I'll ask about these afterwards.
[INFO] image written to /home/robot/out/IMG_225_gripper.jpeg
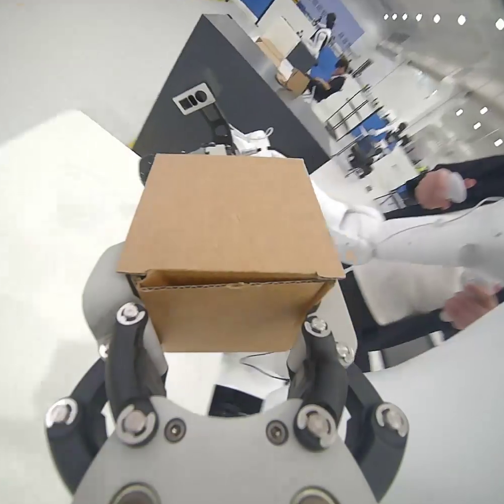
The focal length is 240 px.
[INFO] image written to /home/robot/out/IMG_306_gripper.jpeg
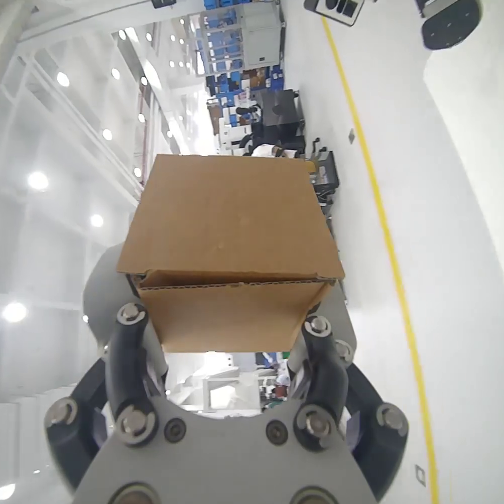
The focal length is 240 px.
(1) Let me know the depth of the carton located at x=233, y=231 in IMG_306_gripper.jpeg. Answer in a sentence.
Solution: The range from the camera to the carton located at x=233, y=231 in IMG_306_gripper.jpeg is 0.097 metres.
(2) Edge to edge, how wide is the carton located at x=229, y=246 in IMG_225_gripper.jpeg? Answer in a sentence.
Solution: Width-wise, the carton located at x=229, y=246 in IMG_225_gripper.jpeg comes in at 0.084 metres.
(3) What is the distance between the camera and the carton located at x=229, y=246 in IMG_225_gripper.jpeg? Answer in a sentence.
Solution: The distance between the lens and the carton located at x=229, y=246 in IMG_225_gripper.jpeg is 0.095 metres.
